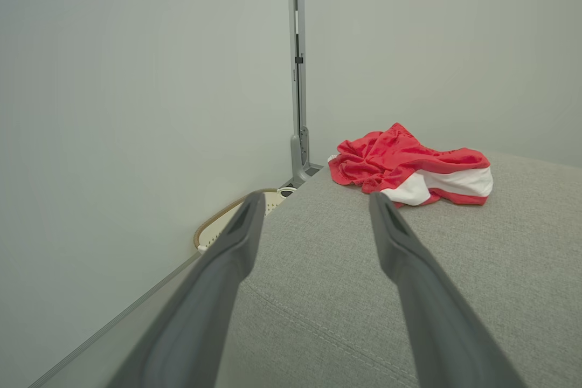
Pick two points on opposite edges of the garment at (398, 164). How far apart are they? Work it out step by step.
Physical size ≈ 23.3 cm
Opposite edges: (340, 144), (487, 196)
Size in the image = √((487 − 340)² + (196 − 144)²) = 156 px
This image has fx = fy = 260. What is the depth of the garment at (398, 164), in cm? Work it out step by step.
Distance = focal length × physical size ÷ size in the image = 260 × 23.3 ÷ 156 = 38.8 cm
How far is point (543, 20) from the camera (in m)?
0.58
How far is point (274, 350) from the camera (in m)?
0.24
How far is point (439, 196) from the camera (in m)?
0.35
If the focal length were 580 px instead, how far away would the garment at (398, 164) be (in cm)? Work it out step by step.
Distance = focal length × physical size ÷ size in the image = 580 × 23.3 ÷ 156 = 86.6 cm
